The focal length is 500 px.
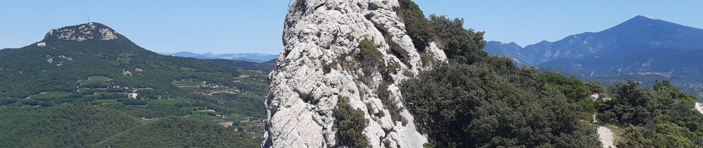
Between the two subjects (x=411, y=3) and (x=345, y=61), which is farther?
(x=411, y=3)

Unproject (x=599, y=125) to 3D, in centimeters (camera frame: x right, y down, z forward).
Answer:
(1689, 350, 3355)

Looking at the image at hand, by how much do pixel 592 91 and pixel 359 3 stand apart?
24.1 meters

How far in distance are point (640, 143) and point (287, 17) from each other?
24597 mm

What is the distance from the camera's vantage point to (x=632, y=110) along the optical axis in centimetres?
3341

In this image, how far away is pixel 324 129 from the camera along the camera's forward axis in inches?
961

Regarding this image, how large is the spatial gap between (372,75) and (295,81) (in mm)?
6386

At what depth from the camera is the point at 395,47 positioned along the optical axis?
34643 mm

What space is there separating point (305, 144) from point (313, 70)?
4.42 metres

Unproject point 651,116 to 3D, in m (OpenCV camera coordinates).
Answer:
(20.40, 2.88, 33.32)

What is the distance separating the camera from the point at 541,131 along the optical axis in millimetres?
26686

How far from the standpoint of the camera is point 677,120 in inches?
1336

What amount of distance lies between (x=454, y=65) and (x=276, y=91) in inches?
586

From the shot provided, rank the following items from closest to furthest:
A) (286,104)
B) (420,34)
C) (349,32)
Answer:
(286,104)
(349,32)
(420,34)

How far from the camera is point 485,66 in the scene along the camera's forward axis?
3830 centimetres

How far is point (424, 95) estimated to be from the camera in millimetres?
31039

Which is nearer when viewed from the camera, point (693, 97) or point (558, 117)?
point (558, 117)

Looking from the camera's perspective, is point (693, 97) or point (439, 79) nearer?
point (439, 79)

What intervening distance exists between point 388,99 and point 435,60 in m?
8.26

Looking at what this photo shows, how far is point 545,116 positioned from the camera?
88.8ft

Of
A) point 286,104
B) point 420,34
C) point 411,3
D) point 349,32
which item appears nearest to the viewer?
point 286,104

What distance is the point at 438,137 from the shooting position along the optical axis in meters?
30.8

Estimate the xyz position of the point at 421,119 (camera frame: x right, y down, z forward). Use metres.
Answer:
(4.33, 2.79, 30.89)
